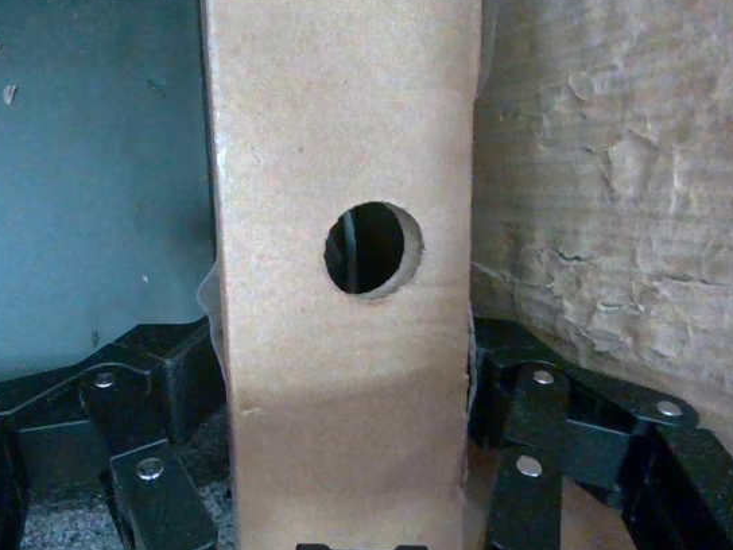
Q1. Looking at this photo, is the box at pixel (337,150) or the point at (35,89) farther from where the picture was taken?
A1. point at (35,89)

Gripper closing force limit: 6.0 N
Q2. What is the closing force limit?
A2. The gripper closing force limit is 6.0 N.

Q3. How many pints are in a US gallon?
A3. 8 pints

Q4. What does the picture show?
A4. A brown cardboard piece with a round hole sits between two black gripper fingers, with a blue-green surface on the left and wrinkled cardboard on the right.

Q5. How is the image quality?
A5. Slightly soft and grainy

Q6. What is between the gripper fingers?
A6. A brown cardboard piece with a round hole is between them.

